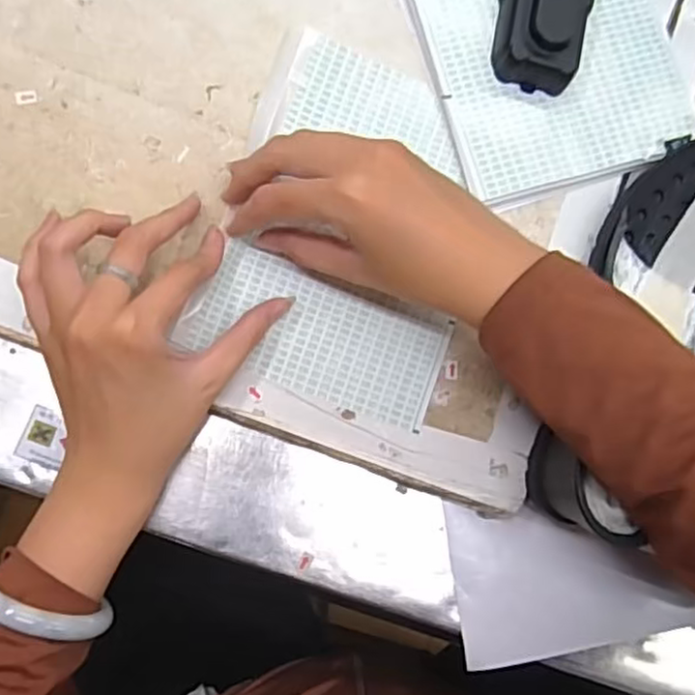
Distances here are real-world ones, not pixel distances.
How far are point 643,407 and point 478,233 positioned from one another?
0.107 meters

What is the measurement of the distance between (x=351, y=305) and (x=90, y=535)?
190 mm

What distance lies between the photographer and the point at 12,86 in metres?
0.386

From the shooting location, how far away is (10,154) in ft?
1.243

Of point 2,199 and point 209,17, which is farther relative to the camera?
point 209,17

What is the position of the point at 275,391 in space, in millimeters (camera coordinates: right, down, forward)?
(-42, 27, 381)

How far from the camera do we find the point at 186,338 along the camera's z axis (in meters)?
0.374

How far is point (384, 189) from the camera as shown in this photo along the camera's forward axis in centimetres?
31.5

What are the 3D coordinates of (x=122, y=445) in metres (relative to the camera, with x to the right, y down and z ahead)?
(-0.114, 0.050, 0.332)

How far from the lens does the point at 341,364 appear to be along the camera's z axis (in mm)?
392

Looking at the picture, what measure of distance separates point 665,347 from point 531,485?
116 millimetres

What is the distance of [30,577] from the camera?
1.073ft

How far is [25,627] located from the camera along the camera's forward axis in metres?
0.314

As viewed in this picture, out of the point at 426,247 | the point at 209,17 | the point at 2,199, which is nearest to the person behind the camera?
the point at 426,247

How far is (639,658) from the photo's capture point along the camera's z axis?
0.425 meters

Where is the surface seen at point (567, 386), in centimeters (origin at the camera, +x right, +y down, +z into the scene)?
(9.8, 1.9, 31.8)

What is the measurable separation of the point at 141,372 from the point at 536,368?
18.6cm

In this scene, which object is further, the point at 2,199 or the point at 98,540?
the point at 2,199

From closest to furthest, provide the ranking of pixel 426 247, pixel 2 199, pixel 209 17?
pixel 426 247 < pixel 2 199 < pixel 209 17

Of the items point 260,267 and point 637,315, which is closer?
point 637,315

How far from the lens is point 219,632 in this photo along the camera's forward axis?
47.8cm

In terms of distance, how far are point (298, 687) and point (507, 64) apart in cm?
40.6

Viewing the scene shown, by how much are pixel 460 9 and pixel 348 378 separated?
0.780 feet
